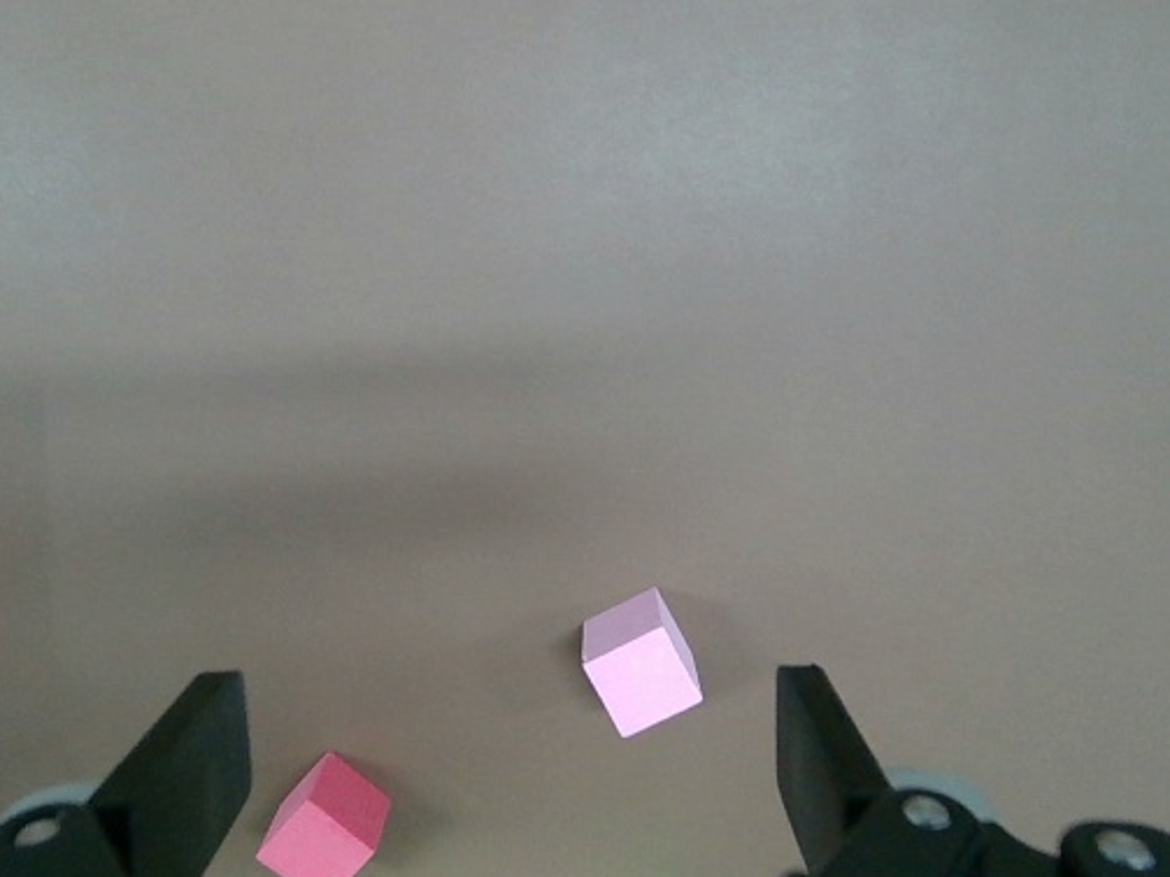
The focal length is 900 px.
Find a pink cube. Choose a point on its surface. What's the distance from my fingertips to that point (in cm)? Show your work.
Where the fingertips would meet: pixel (513, 680), depth ≈ 16.4 cm
Pink cube: pixel (638, 657), depth ≈ 59.0 cm
Forward = object depth - fingertip depth = 59.0 - 16.4 = 42.6 cm
Right of the fingertips ≈ 5.4 cm
Down from the fingertips ≈ 14.0 cm
Straight-line distance = √(forward² + right² + down²) = √(42.6² + 5.4² + 14.0²) = 45.2 cm
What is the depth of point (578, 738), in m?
0.66
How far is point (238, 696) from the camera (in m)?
0.15
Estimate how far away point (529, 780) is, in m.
0.67
